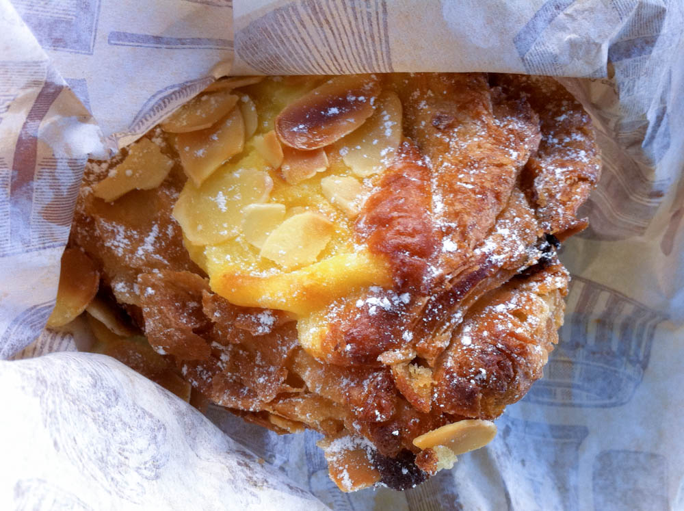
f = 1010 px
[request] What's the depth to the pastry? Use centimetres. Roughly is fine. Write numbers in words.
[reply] nineteen centimetres
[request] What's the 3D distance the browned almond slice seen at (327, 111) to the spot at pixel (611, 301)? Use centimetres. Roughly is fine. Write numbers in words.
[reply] ten centimetres
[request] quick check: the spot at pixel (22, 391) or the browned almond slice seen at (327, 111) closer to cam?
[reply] the spot at pixel (22, 391)
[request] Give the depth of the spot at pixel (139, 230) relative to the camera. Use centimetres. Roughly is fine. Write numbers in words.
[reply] twenty-two centimetres
